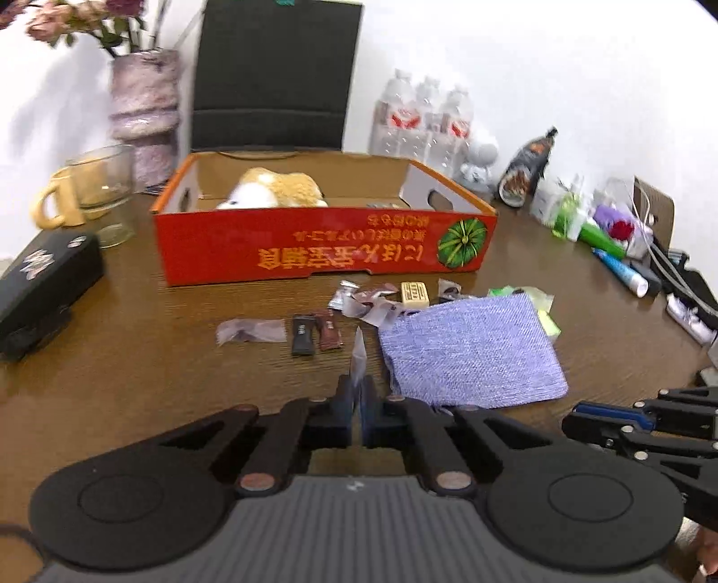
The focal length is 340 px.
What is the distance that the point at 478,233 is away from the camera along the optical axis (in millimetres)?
329

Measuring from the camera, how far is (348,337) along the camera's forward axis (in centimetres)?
25.1

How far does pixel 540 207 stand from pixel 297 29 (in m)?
0.55

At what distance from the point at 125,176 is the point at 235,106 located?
0.769 ft

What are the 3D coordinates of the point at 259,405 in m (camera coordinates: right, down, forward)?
(-0.060, 0.063, 0.192)

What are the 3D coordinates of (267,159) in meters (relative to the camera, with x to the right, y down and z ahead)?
(-0.127, -0.201, 0.431)

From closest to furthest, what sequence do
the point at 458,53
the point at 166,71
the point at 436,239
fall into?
the point at 436,239 < the point at 166,71 < the point at 458,53

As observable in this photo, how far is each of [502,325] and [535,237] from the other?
0.34 metres

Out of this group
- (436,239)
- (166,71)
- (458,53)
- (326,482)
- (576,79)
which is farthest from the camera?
(576,79)

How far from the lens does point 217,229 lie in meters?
0.25

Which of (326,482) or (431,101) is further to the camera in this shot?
(431,101)

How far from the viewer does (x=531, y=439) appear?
0.240 feet

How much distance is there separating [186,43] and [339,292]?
54.9 cm

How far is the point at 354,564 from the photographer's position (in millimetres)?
39

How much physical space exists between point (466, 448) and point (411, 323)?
0.554 ft

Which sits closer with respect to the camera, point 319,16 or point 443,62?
point 319,16

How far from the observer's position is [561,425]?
20.3 cm

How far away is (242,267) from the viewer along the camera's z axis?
277 mm

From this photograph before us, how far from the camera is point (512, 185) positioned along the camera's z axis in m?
0.62

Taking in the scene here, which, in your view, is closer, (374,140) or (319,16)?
(319,16)

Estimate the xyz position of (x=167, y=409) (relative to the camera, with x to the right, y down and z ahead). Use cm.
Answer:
(-11.7, 6.6, 17.5)

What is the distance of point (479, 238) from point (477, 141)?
0.44 metres

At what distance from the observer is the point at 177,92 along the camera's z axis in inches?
16.69
